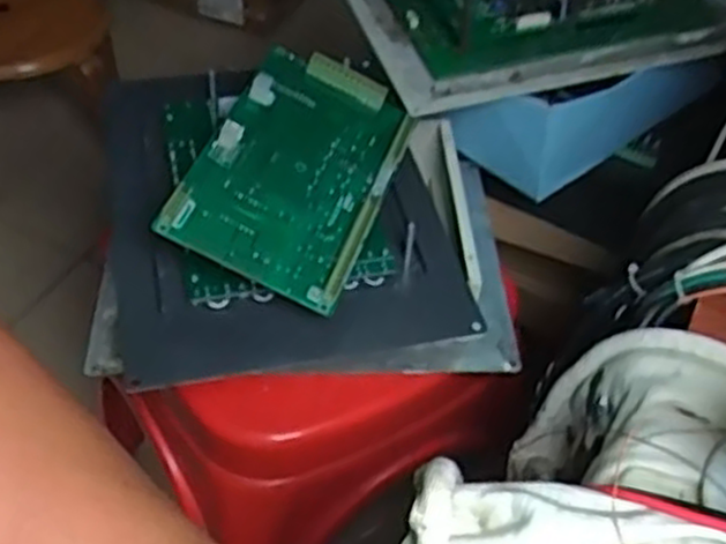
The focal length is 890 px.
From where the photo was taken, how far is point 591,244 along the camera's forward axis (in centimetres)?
79.2

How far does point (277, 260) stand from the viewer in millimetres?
541

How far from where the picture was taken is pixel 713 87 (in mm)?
753

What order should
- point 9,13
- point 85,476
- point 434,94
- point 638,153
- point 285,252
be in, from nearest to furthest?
point 85,476, point 285,252, point 434,94, point 638,153, point 9,13

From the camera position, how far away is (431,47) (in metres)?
0.705

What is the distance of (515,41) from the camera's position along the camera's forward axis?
69.7cm

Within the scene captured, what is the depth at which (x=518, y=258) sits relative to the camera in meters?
0.812

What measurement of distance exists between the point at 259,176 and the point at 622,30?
33.6 centimetres

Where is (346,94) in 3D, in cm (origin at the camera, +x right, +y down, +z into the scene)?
(-1.2, -12.9, 64.5)

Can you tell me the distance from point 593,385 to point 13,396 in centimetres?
28.0

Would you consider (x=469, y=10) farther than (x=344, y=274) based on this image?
Yes

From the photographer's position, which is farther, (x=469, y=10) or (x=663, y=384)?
(x=469, y=10)

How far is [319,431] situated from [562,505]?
0.287 m

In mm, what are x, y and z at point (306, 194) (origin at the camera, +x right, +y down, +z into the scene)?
(-37, -50, 577)

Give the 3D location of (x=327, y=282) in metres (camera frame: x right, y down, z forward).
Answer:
(-0.022, 0.006, 0.551)

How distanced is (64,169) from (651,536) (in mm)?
1221

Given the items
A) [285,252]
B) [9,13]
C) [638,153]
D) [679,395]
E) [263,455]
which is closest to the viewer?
[679,395]

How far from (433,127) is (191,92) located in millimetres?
192

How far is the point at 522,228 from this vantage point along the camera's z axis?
800 millimetres

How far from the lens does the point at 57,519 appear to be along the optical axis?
26.9cm

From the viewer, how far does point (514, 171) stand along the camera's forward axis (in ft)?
2.356

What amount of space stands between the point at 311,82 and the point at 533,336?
0.399 meters

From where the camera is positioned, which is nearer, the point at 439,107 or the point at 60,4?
the point at 439,107
